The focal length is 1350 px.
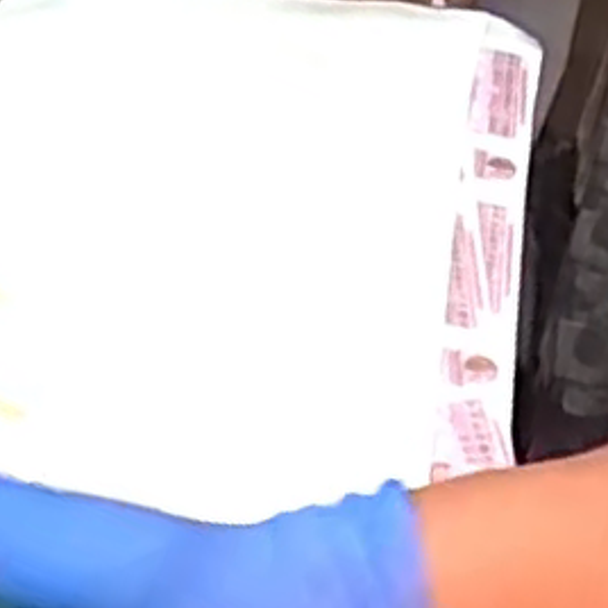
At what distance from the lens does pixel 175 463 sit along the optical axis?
0.453 m

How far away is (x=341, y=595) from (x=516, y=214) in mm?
259

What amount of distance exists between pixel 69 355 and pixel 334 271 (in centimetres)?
10.5

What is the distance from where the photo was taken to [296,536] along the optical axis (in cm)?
32.2

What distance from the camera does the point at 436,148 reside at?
0.555 m

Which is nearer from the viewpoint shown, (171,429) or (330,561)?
(330,561)

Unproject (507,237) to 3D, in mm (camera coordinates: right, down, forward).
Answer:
(79, -26, 526)

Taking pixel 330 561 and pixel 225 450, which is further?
pixel 225 450

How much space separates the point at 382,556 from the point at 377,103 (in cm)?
30.4

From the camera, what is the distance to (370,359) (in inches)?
19.12

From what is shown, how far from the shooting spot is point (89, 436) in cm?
46.1

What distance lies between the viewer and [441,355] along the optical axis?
484 mm

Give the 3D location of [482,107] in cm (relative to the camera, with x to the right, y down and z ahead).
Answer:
(7.6, -8.4, 57.4)

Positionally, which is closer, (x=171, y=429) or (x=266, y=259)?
(x=171, y=429)

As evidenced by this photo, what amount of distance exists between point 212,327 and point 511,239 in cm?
12.5

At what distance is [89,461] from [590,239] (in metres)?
0.608

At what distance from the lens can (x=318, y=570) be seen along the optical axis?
1.027 ft

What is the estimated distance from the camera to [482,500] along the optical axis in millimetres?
320

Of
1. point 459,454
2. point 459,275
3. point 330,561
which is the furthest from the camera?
point 459,275

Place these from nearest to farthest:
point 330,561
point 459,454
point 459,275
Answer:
point 330,561 < point 459,454 < point 459,275

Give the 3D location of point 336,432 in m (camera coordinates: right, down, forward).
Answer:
(0.011, 0.043, 0.460)

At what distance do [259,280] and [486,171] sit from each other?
0.366ft

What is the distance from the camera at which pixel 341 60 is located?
598 mm
